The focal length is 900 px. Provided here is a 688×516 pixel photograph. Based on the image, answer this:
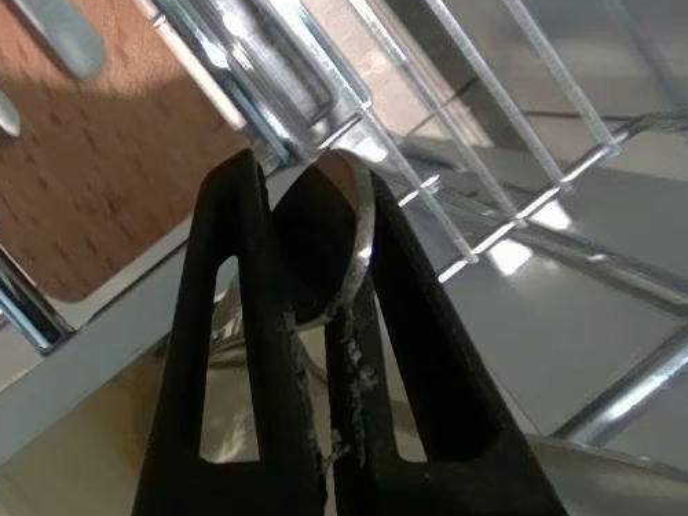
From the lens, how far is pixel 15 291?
16.1 centimetres

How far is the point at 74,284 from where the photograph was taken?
0.167m

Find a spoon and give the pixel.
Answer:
(347, 258)

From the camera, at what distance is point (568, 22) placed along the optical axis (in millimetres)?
452

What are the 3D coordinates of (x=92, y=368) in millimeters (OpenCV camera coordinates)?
(-45, 19, 153)

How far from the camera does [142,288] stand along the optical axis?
0.509ft

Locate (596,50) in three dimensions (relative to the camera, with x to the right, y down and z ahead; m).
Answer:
(0.121, -0.102, 0.457)

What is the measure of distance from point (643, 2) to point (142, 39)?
0.938ft

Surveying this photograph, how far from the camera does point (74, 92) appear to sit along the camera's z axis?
6.65 inches

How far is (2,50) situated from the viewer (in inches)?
6.49

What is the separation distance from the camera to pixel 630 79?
17.96 inches

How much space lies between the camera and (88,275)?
16.9cm
